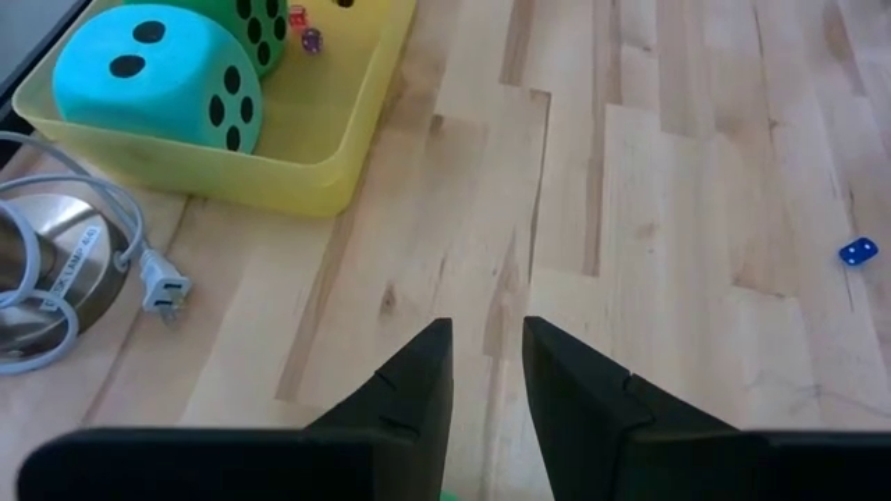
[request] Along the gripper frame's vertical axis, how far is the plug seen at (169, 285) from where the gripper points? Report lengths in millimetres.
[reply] For the arm to point straight at the plug seen at (169, 285), its up/down shift in the gripper frame is 46 millimetres down.
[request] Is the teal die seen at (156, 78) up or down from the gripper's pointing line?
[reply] In the gripper's own frame, the vertical direction toward the teal die seen at (156, 78) is up.
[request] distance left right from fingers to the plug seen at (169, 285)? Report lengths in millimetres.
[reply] The lateral shift required before the jaws line up with the plug seen at (169, 285) is 167 millimetres left.
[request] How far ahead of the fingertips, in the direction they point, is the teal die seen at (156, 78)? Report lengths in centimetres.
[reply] The approach-axis offset between the TCP and the teal die seen at (156, 78) is 15.2 centimetres.
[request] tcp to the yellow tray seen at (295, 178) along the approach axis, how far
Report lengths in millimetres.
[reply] Depth-wise, along the approach, the yellow tray seen at (295, 178) lies in front of the fingers by 149 millimetres.
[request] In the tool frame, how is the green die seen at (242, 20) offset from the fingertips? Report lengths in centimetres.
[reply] Measured from the fingertips in the gripper's own frame, the green die seen at (242, 20) lies 14.8 centimetres left, 10.1 centimetres up and 23.4 centimetres forward.
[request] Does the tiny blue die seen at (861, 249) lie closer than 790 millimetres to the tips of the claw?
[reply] yep
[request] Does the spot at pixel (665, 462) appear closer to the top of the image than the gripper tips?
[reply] Nope.
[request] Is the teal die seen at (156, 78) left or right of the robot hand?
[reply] For alignment with the teal die seen at (156, 78), the direction of travel is left.
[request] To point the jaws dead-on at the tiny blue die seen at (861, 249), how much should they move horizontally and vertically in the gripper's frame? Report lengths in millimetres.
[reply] To center the tiny blue die seen at (861, 249) on the tool axis, the gripper moves 257 millimetres right and 41 millimetres down.
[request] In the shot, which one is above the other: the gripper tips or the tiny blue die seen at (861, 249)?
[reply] In the shot, the tiny blue die seen at (861, 249) is above the gripper tips.
